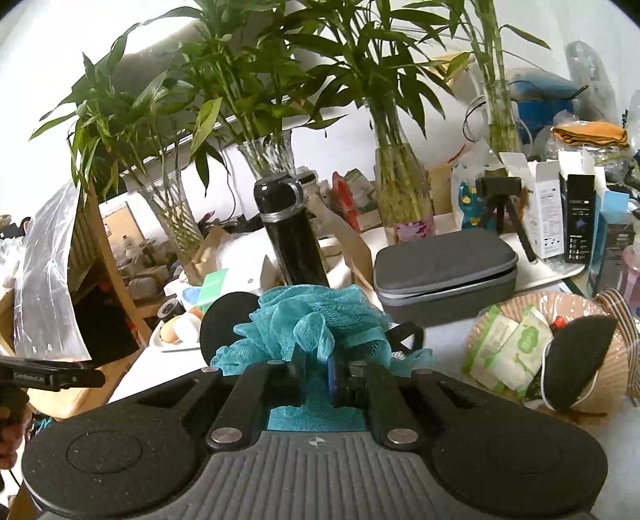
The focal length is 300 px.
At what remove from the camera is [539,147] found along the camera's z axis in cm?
67.1

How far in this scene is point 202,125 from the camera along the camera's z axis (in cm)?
36.8

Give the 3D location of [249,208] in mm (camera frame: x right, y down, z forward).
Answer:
(-264, -271, 1135)

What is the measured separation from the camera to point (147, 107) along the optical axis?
393 millimetres

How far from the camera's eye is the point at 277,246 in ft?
1.391

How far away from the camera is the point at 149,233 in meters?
1.258

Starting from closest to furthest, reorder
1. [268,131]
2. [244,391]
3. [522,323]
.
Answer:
[244,391]
[522,323]
[268,131]

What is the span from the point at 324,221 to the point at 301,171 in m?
0.494

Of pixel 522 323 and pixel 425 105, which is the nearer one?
pixel 522 323

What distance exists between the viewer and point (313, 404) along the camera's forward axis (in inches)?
4.29

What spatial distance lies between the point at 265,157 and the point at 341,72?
19.7 centimetres

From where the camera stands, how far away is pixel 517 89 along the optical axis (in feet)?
2.051

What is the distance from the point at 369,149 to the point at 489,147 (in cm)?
53.8

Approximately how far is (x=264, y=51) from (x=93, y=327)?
75.4 centimetres

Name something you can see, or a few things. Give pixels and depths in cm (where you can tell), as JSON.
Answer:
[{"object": "woven basket", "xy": [612, 360]}, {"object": "teal mesh bath pouf", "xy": [312, 320]}, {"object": "grey zip case", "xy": [444, 268], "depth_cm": 37.3}, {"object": "black flask", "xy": [290, 236], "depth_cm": 40.8}]

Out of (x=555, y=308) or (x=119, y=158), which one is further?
(x=119, y=158)

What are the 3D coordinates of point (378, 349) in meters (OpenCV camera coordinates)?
(0.027, 0.032, 0.128)

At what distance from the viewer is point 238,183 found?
3.572 ft
